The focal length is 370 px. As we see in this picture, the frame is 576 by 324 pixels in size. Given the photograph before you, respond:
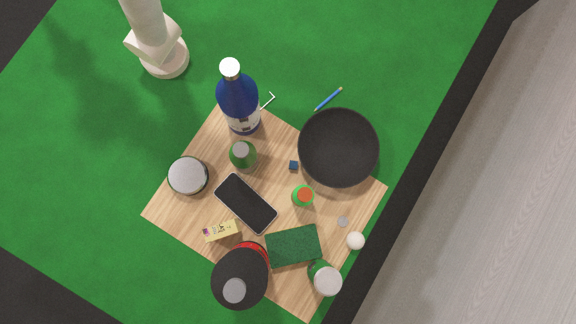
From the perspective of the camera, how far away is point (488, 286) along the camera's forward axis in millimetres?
842

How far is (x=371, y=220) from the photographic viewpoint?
0.82 metres

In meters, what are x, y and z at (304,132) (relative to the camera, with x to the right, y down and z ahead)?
(0.036, -0.064, 0.801)

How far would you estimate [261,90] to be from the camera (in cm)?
84.9

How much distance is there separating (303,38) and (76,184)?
0.61 m

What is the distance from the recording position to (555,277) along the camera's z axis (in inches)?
26.88

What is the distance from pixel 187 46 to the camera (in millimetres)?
855

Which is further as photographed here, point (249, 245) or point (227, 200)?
point (227, 200)

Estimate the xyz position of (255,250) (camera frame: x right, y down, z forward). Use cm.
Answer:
(-5.7, 15.5, 64.1)

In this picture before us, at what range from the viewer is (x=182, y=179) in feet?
2.54

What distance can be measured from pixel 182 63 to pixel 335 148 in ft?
1.28

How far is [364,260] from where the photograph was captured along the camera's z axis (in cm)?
154.4

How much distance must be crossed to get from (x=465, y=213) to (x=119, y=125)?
39.73 inches

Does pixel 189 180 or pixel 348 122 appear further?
pixel 348 122

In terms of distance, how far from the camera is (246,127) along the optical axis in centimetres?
75.7

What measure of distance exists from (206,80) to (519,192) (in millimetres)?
828

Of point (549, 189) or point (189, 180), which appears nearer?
point (189, 180)
